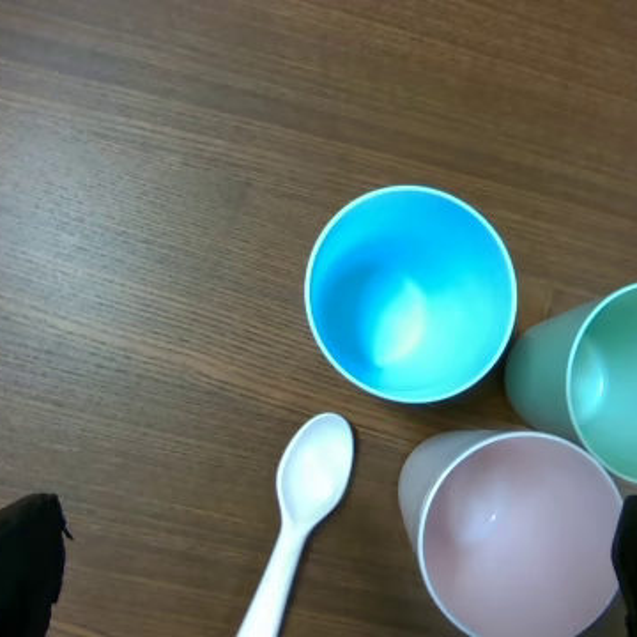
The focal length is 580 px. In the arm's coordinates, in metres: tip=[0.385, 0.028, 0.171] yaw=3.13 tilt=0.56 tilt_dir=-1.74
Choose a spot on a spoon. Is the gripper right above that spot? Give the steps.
Spoon: at (315, 466)
Going straight down, the gripper lands at: (301, 427)
Offset right in the image ≈ 0.007 m
Offset up in the image ≈ -0.017 m
Image right, in the arm's axes = (cos(yaw), sin(yaw)) = (cos(3.13), sin(3.13)) = (-1.000, 0.012)
Image up, in the arm's axes = (-sin(yaw), cos(yaw)) = (-0.012, -1.000)
Move = offset right * image right + offset up * image up = 0.007 * (-1.000, 0.012) + (-0.017) * (-0.012, -1.000) = (-0.007, 0.017) m
Target = tip + move = (0.385, 0.028) + (-0.007, 0.017) = (0.378, 0.045) m
Length of the move = sqrt((-0.007)^2 + 0.017^2) = 0.018 m
Lined up (within 0.02 m)? 0.018 < 0.02, so yes
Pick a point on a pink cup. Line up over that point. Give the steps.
Pink cup: at (508, 494)
Going straight down, the gripper lands at: (301, 427)
Offset right in the image ≈ 0.092 m
Offset up in the image ≈ -0.027 m
Image right, in the arm's axes = (cos(yaw), sin(yaw)) = (cos(3.13), sin(3.13)) = (-1.000, 0.012)
Image up, in the arm's axes = (-sin(yaw), cos(yaw)) = (-0.012, -1.000)
Move = offset right * image right + offset up * image up = 0.092 * (-1.000, 0.012) + (-0.027) * (-0.012, -1.000) = (-0.092, 0.028) m
Target = tip + move = (0.385, 0.028) + (-0.092, 0.028) = (0.293, 0.056) m
Length of the move = sqrt((-0.092)^2 + 0.028^2) = 0.096 m
Already lined up (within 0.02 m)? 0.096 >= 0.02, so no
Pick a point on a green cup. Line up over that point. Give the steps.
Green cup: at (634, 370)
Going straight down, the gripper lands at: (301, 427)
Offset right in the image ≈ 0.160 m
Offset up in the image ≈ 0.029 m
Image right, in the arm's axes = (cos(yaw), sin(yaw)) = (cos(3.13), sin(3.13)) = (-1.000, 0.012)
Image up, in the arm's axes = (-sin(yaw), cos(yaw)) = (-0.012, -1.000)
Move = offset right * image right + offset up * image up = 0.160 * (-1.000, 0.012) + 0.029 * (-0.012, -1.000) = (-0.160, -0.027) m
Target = tip + move = (0.385, 0.028) + (-0.160, -0.027) = (0.225, 0.001) m
Length of the move = sqrt((-0.160)^2 + (-0.027)^2) = 0.162 m
Already lined up (within 0.02 m)? 0.162 >= 0.02, so no
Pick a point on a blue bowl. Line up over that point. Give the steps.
Blue bowl: at (409, 271)
Going straight down, the gripper lands at: (301, 427)
Offset right in the image ≈ 0.051 m
Offset up in the image ≈ 0.076 m
Image right, in the arm's axes = (cos(yaw), sin(yaw)) = (cos(3.13), sin(3.13)) = (-1.000, 0.012)
Image up, in the arm's axes = (-sin(yaw), cos(yaw)) = (-0.012, -1.000)
Move = offset right * image right + offset up * image up = 0.051 * (-1.000, 0.012) + 0.076 * (-0.012, -1.000) = (-0.052, -0.075) m
Target = tip + move = (0.385, 0.028) + (-0.052, -0.075) = (0.333, -0.047) m
Length of the move = sqrt((-0.052)^2 + (-0.075)^2) = 0.091 m
Already lined up (within 0.02 m)? 0.091 >= 0.02, so no
